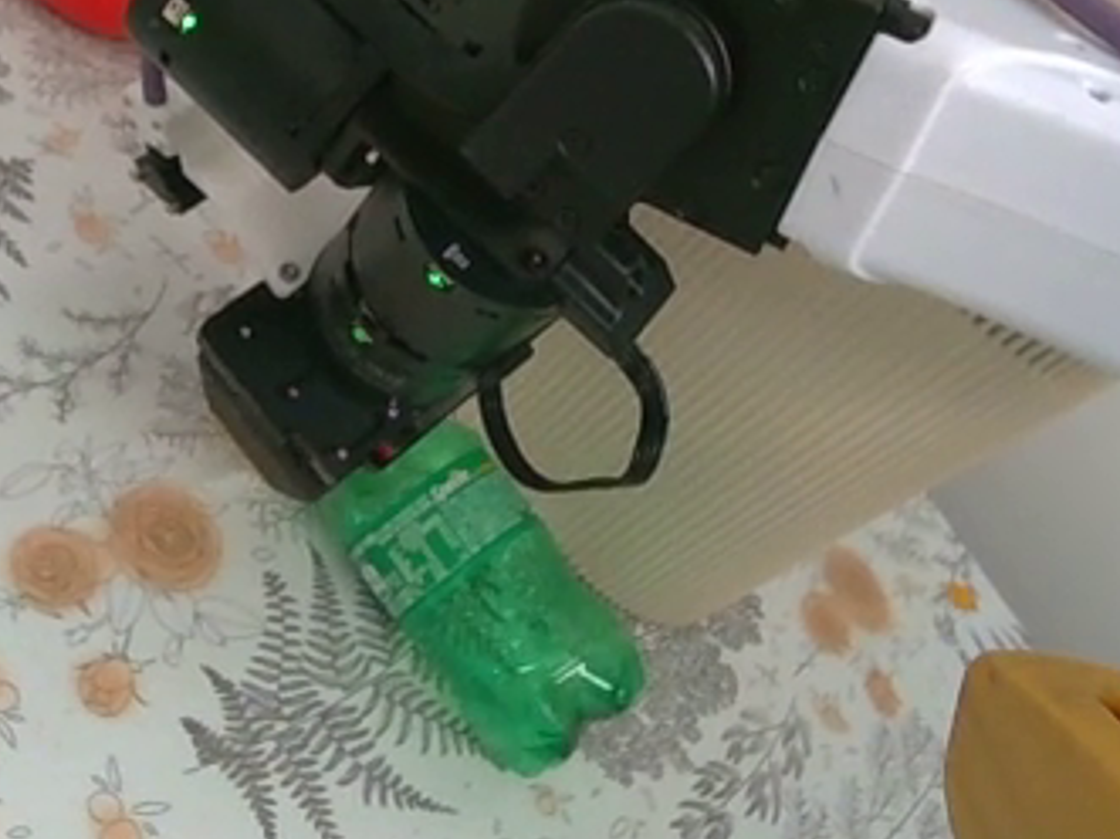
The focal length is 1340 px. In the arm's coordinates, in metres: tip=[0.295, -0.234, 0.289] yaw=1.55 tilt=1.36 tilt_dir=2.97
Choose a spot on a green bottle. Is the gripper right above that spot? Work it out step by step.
Green bottle: pixel (488, 586)
Where the gripper would land: below the picture
Error right in the picture ≈ 0.163 m
Error up in the picture ≈ 0.210 m
Picture right, in the arm's axes = (cos(yaw), sin(yaw)) = (cos(1.55), sin(1.55)) = (0.021, 1.000)
Picture up, in the arm's axes = (-sin(yaw), cos(yaw)) = (-1.000, 0.021)
Move = error right × picture right + error up × picture up = 0.163 × (0.021, 1.000) + 0.210 × (-1.000, 0.021) = (-0.207, 0.167) m
New position = tip + move = (0.295, -0.234) + (-0.207, 0.167) = (0.088, -0.067) m
Distance to move = √((-0.207)² + 0.167²) = 0.266 m
Lined up (within 0.02 m)? 0.266 ≥ 0.02, so no
